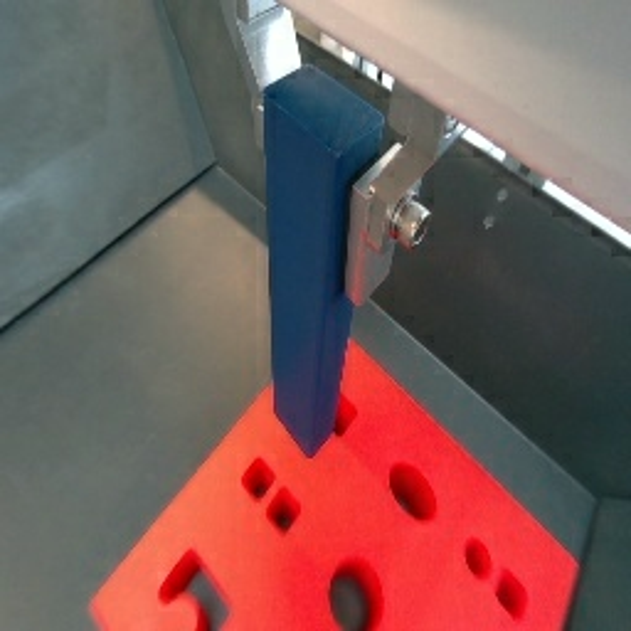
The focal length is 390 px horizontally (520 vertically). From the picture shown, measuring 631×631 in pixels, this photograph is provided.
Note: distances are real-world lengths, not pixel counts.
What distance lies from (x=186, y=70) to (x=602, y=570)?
56.3cm

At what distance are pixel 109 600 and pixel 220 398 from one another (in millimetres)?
147

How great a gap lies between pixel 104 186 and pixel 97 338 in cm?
13.3

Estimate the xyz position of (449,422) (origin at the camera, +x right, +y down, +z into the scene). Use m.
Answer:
(0.133, 0.076, 0.360)

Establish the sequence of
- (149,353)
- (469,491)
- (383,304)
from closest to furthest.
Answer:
1. (469,491)
2. (149,353)
3. (383,304)

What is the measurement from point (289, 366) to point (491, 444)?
10.07 inches

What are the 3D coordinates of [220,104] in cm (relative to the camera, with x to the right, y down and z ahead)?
(-10.5, -18.9, 45.8)

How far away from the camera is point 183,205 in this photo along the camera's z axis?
460mm

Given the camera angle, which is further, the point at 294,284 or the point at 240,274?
the point at 240,274

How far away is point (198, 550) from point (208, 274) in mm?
226

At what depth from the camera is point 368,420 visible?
0.989 ft

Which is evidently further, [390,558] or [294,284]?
[390,558]

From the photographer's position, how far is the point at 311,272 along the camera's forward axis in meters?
0.141

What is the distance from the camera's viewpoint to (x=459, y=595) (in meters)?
0.251

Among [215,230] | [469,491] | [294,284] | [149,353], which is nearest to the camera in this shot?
[294,284]

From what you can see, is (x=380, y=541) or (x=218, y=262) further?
(x=218, y=262)

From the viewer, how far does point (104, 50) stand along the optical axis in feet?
1.376

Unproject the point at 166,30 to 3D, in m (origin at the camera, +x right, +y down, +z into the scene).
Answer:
(-0.171, -0.257, 0.458)

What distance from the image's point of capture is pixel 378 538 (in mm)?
263

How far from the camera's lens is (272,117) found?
122 millimetres

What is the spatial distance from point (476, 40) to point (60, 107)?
454mm

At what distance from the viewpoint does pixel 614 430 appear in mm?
311

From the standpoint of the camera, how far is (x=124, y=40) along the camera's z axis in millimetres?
431
